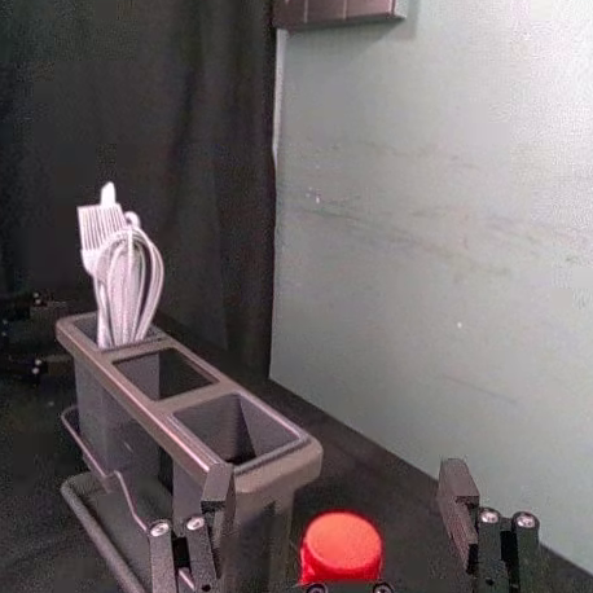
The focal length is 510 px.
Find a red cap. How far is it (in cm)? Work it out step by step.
Location: (339, 547)
Edge pixels: (301, 547), (383, 547)
Size in the image = 383 - 301 = 82 px
Actual size: about 3.1 cm
Depth = focal length * actual size / size in the image = 510 * 3.1 / 82 = 19.3 cm
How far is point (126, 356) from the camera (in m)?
0.336
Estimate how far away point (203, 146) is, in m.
0.958
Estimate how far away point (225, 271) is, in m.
1.050
